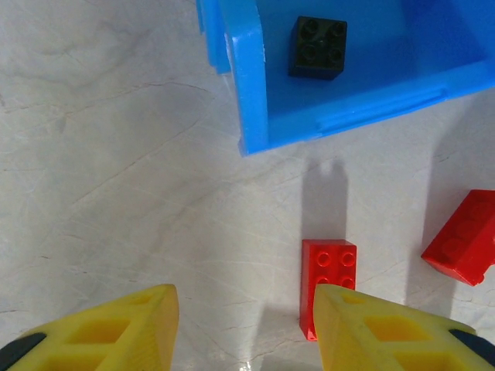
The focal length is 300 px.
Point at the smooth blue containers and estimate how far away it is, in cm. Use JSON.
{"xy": [251, 93], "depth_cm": 12.1}
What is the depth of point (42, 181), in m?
0.20
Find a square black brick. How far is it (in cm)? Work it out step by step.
Pixel: (317, 48)
Edge pixels: (292, 45), (345, 51)
Size in the image = √((345 − 292)² + (51 − 45)²) = 53 px
True size ≈ 3.3 cm
Distance = focal length × true size ÷ size in the image = 300 × 3.3 ÷ 53 = 18.7 cm
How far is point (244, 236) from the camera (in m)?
0.21
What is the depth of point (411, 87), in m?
0.16
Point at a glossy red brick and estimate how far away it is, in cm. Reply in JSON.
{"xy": [333, 267], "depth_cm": 19.3}
